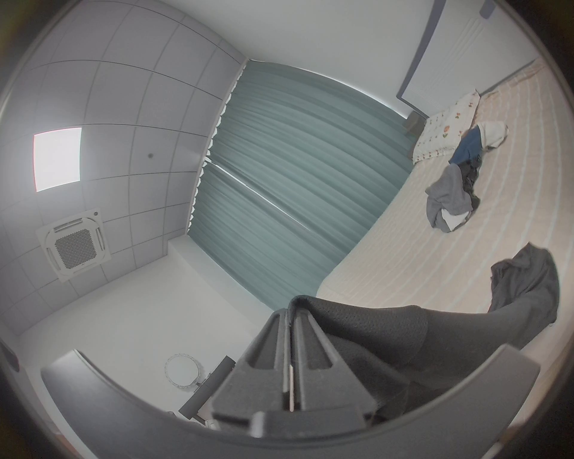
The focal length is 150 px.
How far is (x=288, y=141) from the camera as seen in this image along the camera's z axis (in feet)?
5.58

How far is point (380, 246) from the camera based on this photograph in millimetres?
907

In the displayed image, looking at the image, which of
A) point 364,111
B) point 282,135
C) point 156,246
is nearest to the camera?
point 364,111

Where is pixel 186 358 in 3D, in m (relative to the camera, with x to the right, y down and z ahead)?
(-1.448, 1.860, 1.585)

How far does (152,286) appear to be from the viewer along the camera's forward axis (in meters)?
2.09

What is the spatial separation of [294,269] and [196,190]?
2.18 metres

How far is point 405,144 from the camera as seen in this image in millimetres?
1254

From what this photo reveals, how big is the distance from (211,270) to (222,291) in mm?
471

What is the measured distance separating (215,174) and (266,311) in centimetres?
244.5

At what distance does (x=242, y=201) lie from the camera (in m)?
2.18

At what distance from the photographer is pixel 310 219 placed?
187.6 centimetres

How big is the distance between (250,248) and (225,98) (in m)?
2.34

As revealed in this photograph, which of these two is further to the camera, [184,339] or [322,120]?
[184,339]

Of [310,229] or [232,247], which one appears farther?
[232,247]

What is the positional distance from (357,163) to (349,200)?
411 mm

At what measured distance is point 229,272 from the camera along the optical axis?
2.72 meters

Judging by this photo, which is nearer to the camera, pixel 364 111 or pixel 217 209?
pixel 364 111

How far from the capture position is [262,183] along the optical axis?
1986mm

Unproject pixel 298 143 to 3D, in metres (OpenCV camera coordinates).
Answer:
(0.145, -1.010, 1.666)

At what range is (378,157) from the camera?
4.586ft

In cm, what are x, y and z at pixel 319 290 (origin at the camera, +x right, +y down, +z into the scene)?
(35.1, 64.4, 156.7)

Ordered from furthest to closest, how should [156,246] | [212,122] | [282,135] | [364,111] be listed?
1. [156,246]
2. [212,122]
3. [282,135]
4. [364,111]

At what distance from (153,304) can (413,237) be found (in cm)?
330.3
